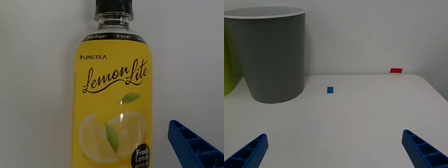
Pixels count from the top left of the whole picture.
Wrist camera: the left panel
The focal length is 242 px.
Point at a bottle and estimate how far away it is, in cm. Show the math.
Pixel: (113, 133)
Edge pixels: (73, 122), (151, 122)
Apparent size = 151 - 73 = 78 px
Physical size ≈ 5.8 cm
Distance = focal length × physical size / apparent size = 242 × 5.8 / 78 = 18.0 cm
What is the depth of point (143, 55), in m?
0.176
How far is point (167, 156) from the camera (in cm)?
22.1
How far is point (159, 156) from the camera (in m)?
0.221
